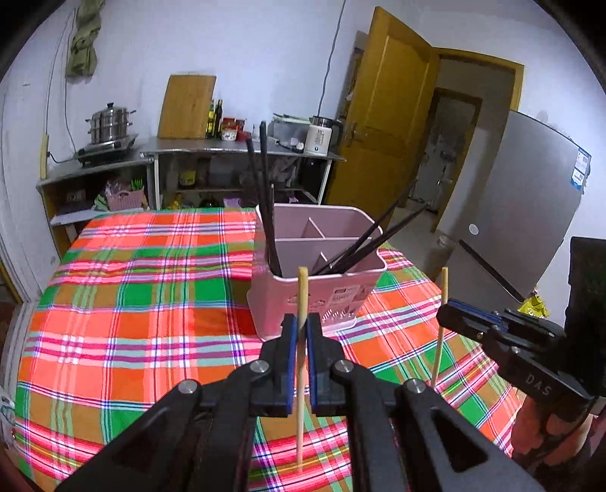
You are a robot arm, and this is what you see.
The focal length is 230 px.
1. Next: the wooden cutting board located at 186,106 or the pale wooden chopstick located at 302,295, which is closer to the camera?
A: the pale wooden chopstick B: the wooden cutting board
A
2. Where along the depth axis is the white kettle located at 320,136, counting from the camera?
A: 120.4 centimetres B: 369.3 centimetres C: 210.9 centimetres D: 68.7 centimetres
A
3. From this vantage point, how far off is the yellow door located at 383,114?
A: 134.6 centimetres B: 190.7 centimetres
A
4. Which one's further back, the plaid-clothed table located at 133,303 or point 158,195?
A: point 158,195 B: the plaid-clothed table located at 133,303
A
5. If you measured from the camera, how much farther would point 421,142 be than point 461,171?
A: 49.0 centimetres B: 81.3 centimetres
A
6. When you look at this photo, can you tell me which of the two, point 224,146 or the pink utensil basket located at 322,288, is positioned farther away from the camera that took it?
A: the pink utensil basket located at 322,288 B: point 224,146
B
